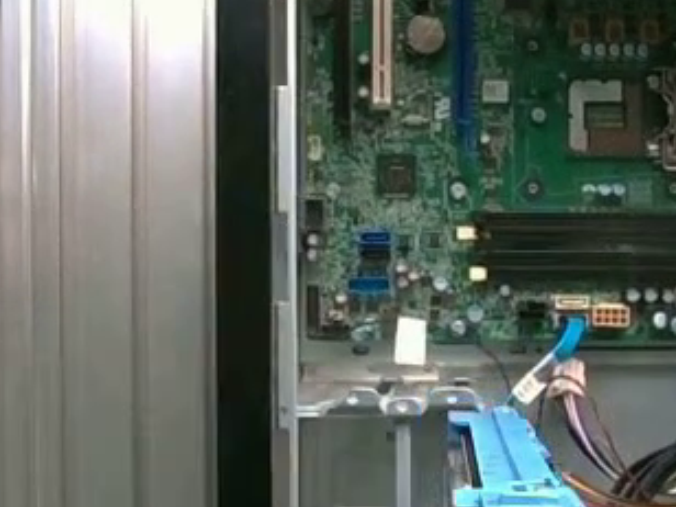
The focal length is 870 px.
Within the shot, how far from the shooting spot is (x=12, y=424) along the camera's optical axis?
0.495 m

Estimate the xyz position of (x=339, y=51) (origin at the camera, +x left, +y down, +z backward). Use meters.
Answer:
(-0.002, -0.104, -0.462)

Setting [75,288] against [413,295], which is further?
[75,288]

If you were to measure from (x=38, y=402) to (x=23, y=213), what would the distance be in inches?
4.08

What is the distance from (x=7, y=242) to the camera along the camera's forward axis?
502mm

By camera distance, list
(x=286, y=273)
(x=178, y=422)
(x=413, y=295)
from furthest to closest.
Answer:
1. (x=178, y=422)
2. (x=413, y=295)
3. (x=286, y=273)

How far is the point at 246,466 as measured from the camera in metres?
0.301

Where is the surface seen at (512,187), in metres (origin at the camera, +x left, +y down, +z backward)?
(-0.092, -0.034, -0.449)

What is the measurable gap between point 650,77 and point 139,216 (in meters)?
0.284

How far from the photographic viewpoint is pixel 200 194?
1.602 ft

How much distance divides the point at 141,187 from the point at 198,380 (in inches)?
4.32

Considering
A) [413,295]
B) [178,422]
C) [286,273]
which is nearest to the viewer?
[286,273]

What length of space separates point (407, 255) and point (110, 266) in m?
0.164

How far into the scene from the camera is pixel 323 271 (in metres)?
0.459

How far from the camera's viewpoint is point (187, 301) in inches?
19.14

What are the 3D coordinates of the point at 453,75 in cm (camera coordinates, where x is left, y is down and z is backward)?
(-6.1, -9.2, -45.4)

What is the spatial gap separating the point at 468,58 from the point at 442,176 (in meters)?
0.062

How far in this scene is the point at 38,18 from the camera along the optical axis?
0.507 meters

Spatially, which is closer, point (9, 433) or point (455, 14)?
point (455, 14)

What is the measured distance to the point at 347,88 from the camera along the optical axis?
45.9 cm

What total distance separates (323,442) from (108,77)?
230 millimetres

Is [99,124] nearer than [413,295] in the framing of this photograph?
No

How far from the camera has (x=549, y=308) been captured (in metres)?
0.441
